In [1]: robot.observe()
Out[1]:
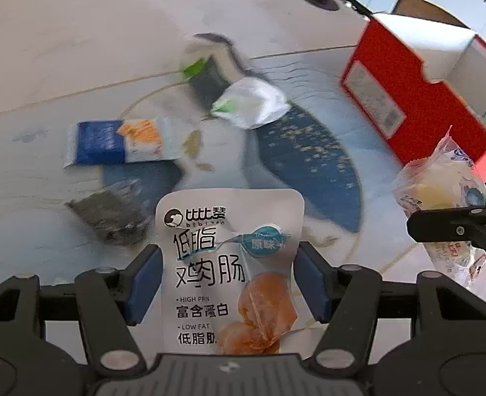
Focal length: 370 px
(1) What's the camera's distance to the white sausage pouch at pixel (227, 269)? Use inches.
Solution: 5.9 inches
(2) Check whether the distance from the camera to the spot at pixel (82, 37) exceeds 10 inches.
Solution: Yes
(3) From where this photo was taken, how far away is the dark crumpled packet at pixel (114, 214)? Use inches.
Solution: 9.7 inches
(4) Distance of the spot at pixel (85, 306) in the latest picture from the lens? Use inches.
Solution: 3.1 inches
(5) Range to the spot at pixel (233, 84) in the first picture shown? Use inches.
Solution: 12.1 inches
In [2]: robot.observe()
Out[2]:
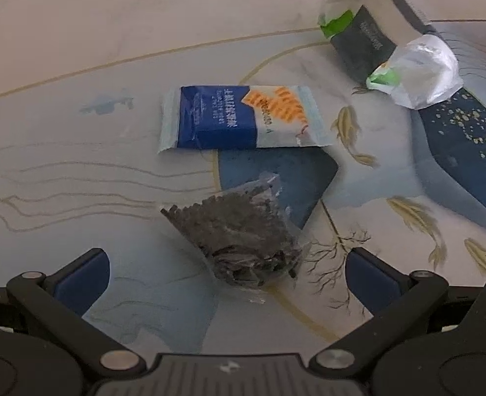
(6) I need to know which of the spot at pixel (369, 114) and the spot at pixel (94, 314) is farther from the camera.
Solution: The spot at pixel (369, 114)
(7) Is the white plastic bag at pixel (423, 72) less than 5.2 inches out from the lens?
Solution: No
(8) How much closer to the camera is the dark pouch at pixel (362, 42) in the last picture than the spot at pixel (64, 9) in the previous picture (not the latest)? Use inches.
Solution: 6.9 inches
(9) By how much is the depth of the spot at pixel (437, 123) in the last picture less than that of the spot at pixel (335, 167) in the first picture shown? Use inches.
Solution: 4.8 inches
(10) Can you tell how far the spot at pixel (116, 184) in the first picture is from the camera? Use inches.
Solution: 11.4 inches
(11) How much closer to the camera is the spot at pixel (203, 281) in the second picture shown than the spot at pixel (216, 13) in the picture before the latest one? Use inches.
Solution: 12.6 inches
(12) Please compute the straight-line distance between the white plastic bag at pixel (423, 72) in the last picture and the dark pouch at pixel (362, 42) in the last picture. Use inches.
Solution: 2.1 inches
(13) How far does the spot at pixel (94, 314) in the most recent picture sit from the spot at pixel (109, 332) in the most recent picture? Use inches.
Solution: 0.5 inches
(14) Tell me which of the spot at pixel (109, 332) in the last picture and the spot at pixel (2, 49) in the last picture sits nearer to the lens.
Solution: The spot at pixel (109, 332) in the last picture
